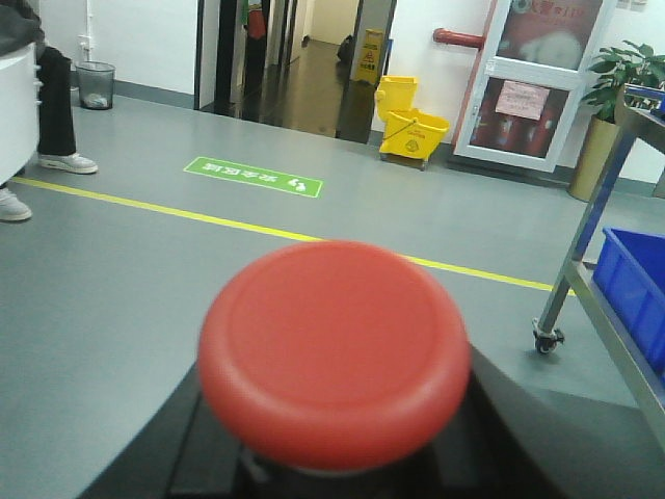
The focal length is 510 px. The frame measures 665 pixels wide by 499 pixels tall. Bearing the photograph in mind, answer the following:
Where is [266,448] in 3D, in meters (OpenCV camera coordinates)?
(-0.008, 0.028, 0.067)

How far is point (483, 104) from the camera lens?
337.1cm

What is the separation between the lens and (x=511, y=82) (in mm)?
3269

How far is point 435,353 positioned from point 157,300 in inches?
70.76

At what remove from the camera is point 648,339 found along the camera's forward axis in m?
1.23

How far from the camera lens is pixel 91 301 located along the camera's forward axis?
169.3 cm

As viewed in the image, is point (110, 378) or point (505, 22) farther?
point (505, 22)

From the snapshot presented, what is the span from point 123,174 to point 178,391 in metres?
2.79

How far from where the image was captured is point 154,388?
1410 millimetres

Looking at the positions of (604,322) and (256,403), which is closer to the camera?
(256,403)

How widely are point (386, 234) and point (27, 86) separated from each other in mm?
1656

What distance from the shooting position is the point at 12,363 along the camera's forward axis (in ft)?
4.63

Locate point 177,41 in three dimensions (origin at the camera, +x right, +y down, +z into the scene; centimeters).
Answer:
(-110.1, -138.0, 366.1)

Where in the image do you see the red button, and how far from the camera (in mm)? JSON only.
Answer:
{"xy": [335, 355], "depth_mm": 74}

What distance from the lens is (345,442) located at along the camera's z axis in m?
0.07

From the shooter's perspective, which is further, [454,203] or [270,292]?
[454,203]

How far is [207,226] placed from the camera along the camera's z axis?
2.28 m

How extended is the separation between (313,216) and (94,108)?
2.00 metres
